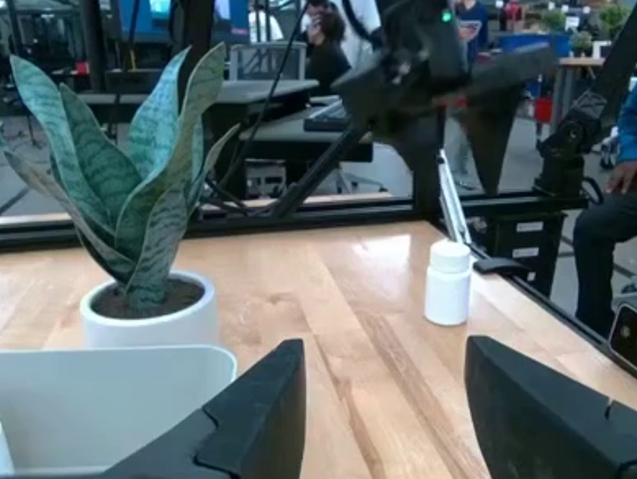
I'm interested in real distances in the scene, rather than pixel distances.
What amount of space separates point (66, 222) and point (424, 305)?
52.4cm

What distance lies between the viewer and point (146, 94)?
4.169 feet

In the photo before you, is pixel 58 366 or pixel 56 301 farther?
pixel 56 301

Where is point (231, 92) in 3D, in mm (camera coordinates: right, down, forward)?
(-213, -361, 1330)

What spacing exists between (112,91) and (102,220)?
106.0 centimetres

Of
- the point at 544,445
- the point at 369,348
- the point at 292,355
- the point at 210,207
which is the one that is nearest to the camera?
the point at 544,445

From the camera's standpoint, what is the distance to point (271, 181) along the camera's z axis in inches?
51.00

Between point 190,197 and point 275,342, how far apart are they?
0.539 feet

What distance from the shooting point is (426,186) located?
779 millimetres

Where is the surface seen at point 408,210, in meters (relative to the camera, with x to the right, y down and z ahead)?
(0.135, -0.042, 0.794)

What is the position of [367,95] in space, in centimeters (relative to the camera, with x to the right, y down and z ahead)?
(3.5, -10.1, 37.9)

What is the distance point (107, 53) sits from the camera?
4.174 ft

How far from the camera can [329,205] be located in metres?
0.81

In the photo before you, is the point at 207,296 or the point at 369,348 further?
the point at 369,348

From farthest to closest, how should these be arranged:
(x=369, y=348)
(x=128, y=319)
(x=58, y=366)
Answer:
(x=369, y=348) > (x=128, y=319) > (x=58, y=366)

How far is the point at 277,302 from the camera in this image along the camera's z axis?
53.7cm

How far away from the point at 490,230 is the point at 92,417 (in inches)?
26.02

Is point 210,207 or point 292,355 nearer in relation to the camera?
point 292,355

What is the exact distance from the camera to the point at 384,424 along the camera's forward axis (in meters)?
0.35

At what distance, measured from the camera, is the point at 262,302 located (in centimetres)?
53.8

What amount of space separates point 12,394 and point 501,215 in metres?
0.70

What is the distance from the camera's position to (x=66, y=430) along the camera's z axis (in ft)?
1.03

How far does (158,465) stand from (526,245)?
2.820 feet
